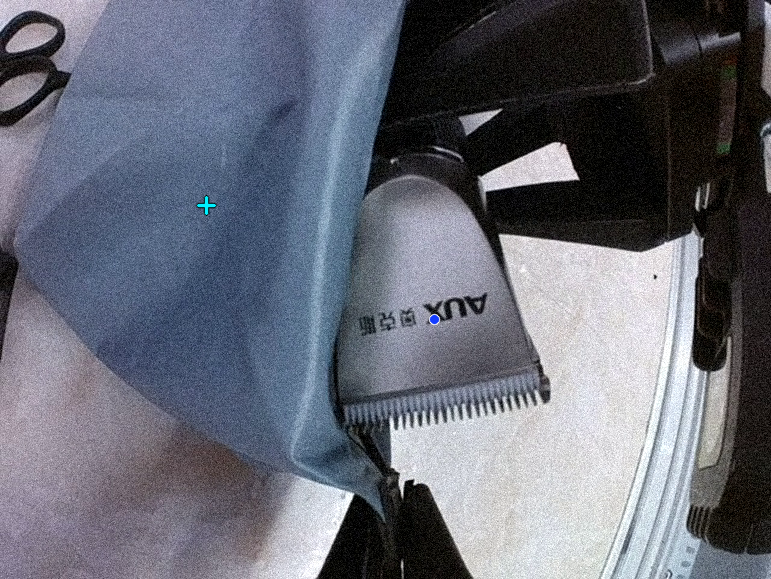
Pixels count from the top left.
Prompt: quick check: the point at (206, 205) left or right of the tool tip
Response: left

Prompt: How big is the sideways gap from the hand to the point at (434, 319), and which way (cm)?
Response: right: 0.8 cm

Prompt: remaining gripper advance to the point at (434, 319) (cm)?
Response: 0.9 cm

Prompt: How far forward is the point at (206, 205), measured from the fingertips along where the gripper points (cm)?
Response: 2.8 cm

